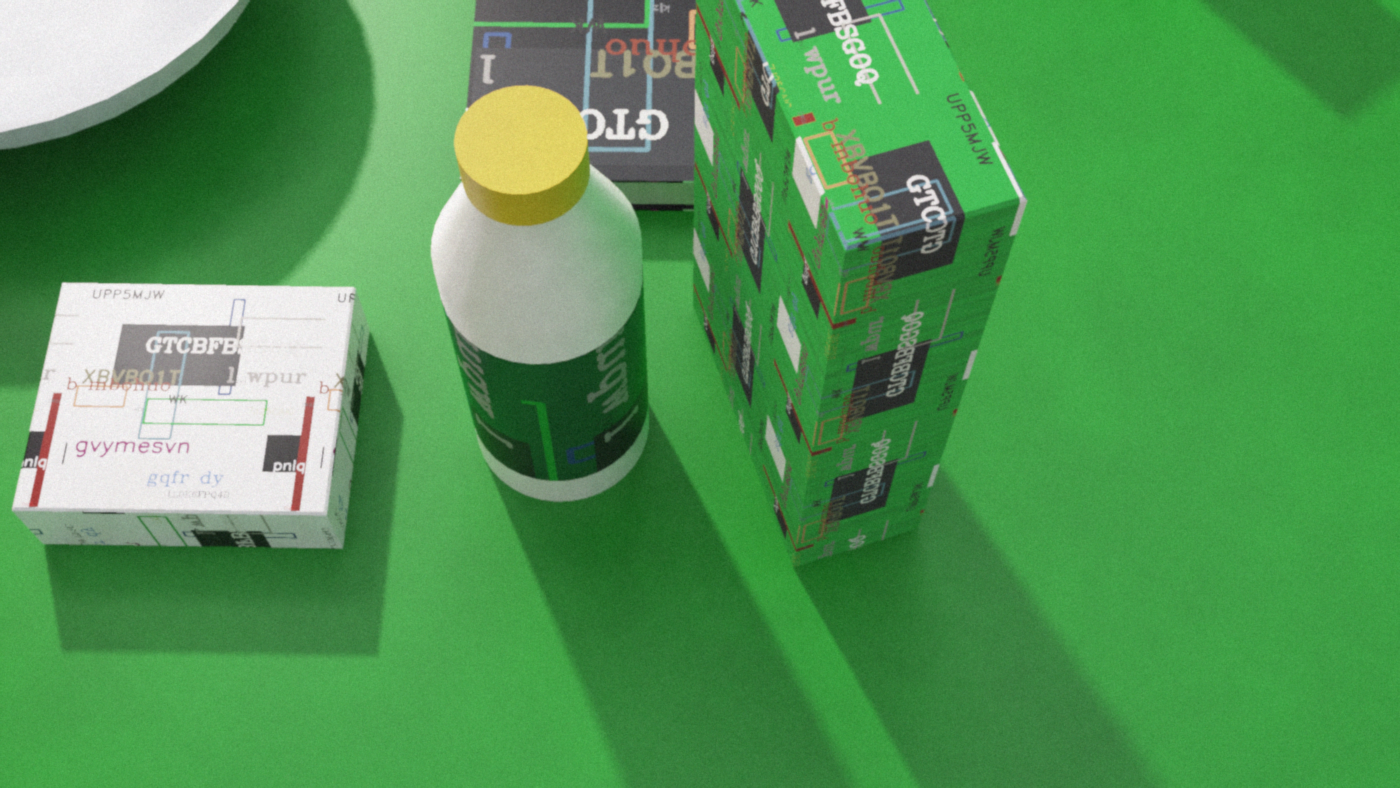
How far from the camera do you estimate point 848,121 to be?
0.337 m

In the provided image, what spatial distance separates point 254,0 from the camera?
1.880 ft

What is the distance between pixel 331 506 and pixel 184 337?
0.070 m

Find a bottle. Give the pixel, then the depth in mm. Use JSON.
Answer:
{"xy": [544, 298], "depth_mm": 391}

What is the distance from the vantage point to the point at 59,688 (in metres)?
0.459

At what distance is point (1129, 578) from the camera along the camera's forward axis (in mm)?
477

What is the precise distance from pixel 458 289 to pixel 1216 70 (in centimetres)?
30.1

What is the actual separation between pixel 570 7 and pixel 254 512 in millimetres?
205

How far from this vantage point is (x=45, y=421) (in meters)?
0.468

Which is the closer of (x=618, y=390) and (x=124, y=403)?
(x=618, y=390)

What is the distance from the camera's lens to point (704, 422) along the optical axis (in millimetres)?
499

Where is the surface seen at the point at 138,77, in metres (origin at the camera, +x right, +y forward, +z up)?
(-0.170, 0.496, 0.096)

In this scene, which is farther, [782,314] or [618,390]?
[618,390]

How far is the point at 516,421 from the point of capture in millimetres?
442

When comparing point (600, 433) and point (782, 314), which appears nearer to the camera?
point (782, 314)

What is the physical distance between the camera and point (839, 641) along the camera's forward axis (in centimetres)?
46.8

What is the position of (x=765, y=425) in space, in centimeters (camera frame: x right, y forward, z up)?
(1.8, 45.6, -0.9)

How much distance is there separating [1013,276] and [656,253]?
0.115 m
